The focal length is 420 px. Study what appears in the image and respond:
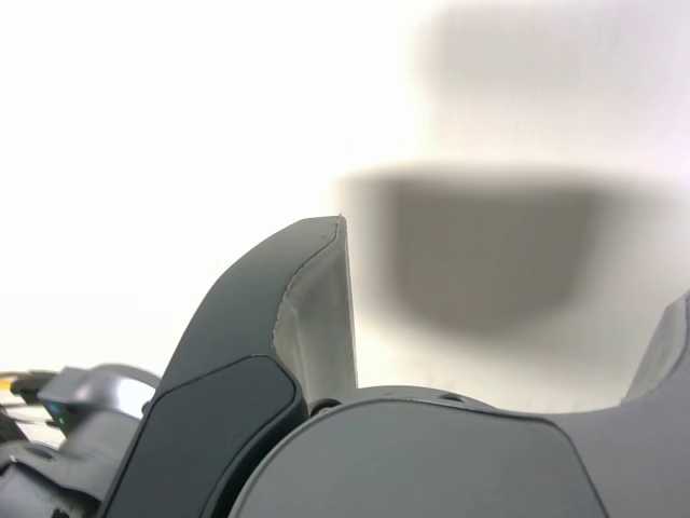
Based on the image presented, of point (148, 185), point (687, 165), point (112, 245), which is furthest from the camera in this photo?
point (112, 245)

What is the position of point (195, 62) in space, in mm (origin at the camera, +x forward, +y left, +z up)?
(180, 63, 85)

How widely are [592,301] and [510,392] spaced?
0.076 m

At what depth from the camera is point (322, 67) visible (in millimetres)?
171

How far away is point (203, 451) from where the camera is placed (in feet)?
0.197

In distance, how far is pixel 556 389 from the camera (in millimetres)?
238

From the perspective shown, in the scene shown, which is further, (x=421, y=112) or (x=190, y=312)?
(x=190, y=312)

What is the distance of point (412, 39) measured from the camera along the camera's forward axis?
0.159 meters

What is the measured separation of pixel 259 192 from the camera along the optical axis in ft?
0.684

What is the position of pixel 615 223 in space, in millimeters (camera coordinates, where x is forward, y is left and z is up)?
(180, -118, 15)

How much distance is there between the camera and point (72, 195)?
0.770 ft

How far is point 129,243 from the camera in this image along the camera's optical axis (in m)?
0.246

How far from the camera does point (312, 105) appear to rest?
18.0cm

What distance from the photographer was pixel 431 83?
0.165 meters

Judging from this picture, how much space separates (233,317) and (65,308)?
27.3cm

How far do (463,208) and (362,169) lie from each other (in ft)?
0.160

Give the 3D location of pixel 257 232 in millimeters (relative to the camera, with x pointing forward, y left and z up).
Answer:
(222, 45, 14)

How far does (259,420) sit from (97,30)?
0.639 feet

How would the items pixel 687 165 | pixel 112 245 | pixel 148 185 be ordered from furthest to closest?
pixel 112 245, pixel 148 185, pixel 687 165

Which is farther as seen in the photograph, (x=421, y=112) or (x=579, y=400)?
(x=579, y=400)

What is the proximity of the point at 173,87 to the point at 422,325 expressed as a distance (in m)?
0.171

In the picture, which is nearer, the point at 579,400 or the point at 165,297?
the point at 579,400

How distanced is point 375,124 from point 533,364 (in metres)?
0.156
